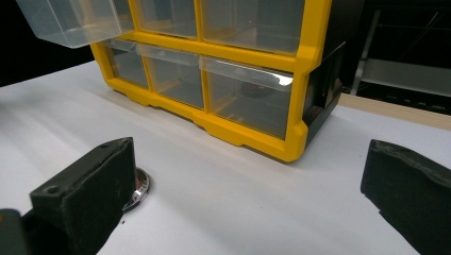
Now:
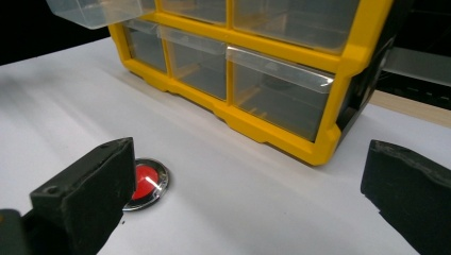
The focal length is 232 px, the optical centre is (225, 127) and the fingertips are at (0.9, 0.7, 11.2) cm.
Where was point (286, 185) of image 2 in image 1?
[262, 182]
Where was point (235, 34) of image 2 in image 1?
[206, 45]
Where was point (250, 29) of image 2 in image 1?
[219, 40]
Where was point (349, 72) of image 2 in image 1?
[304, 70]
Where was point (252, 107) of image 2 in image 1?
[229, 114]
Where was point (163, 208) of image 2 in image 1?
[144, 210]
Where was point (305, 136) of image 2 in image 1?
[278, 135]
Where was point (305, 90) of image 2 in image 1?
[276, 94]
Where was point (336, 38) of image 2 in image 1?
[292, 43]
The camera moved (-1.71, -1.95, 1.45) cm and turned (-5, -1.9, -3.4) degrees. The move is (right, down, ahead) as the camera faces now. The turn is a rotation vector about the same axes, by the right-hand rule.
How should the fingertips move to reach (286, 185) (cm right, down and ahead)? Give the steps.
Match in image 1: (262, 182)
Lens distortion: small
Without the rotation = (262, 182) rotated by (5, 1.9, 3.4) degrees = (267, 164)
Parallax in y = 164 - 185 = -21 px
Pixels from centre = 164 - 127 = 37 px
Depth = (focal length * move down - pixels from centre * move ahead) / parallax = (232 * (-1.95) - 37 * 1.45) / (-21) = (-452.4 - 53.65) / (-21) = -506.05 / (-21) = 24.1 cm
Right of the camera = (x - centre x) * depth / focal length = (286 - 225) * 24.1 / 232 = 6.3 cm
Down from the camera = (y - centre y) * depth / focal length = (185 - 127) * 24.1 / 232 = 6.0 cm
From the fingertips = (right, down, depth) - fingertips = (6.3, 6.0, 24.1) - (0.9, 0.7, 11.2) = (5.4, 5.3, 12.9) cm
Between the fingers? no
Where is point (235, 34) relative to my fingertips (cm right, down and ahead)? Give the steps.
Match in image 1: (206, 45)
Lens distortion: small
Without the rotation = (206, 45) rotated by (5, 1.9, 3.4) degrees = (219, 21)
Parallax in x = 219 - 235 = -16 px
Pixels from centre = 219 - 225 = -6 px
Depth = (focal length * move right - pixels from centre * move ahead) / parallax = (232 * (-1.71) - (-6) * 1.45) / (-16) = (-396.72 - (-8.7)) / (-16) = -388.02 / (-16) = 24.3 cm
Right of the camera = (x - centre x) * depth / focal length = (235 - 225) * 24.3 / 232 = 1.0 cm
Down from the camera = (y - centre y) * depth / focal length = (34 - 127) * 24.3 / 232 = -9.7 cm
From the fingertips = (right, down, depth) - fingertips = (1.0, -9.7, 24.3) - (0.9, 0.7, 11.2) = (0.1, -10.4, 13.1) cm
Between the fingers? no
